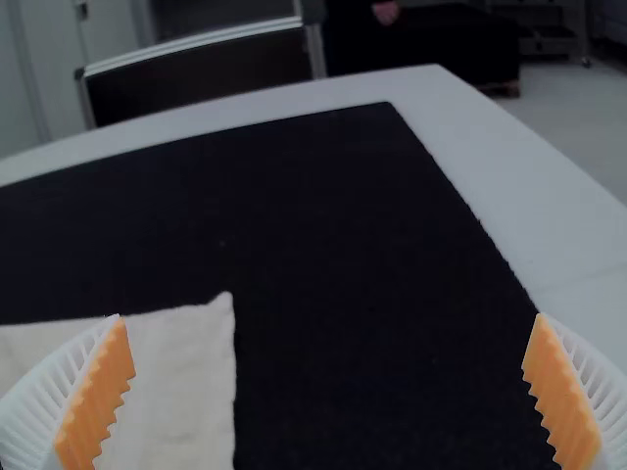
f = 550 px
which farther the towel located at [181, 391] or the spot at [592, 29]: the spot at [592, 29]
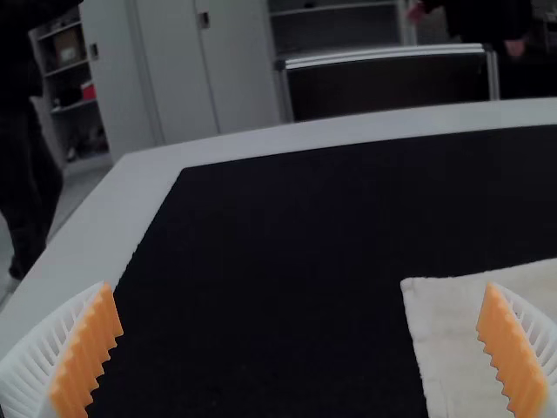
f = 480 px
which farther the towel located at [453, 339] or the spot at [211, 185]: the spot at [211, 185]
